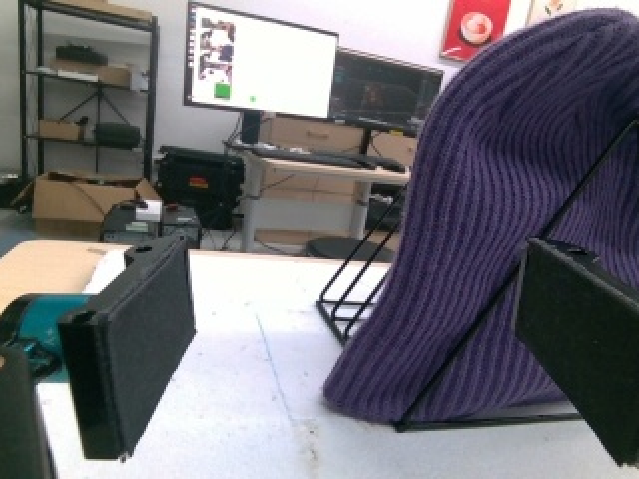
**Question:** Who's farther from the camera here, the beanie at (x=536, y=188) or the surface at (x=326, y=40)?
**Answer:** The surface at (x=326, y=40)

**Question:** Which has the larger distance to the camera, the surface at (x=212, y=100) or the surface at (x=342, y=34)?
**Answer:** The surface at (x=342, y=34)

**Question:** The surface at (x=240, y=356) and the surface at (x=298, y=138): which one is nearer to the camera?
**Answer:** The surface at (x=240, y=356)

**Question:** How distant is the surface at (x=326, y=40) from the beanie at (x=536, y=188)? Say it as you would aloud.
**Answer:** One hundred eighty centimetres

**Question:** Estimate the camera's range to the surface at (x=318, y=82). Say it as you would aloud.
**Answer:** One hundred eighty-six centimetres

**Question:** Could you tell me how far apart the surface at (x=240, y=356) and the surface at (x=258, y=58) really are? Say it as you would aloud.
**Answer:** One hundred sixty-six centimetres

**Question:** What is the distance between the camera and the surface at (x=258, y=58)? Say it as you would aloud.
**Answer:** One hundred seventy-two centimetres

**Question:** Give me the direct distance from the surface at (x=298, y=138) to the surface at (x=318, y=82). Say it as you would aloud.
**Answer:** Eighty-seven centimetres

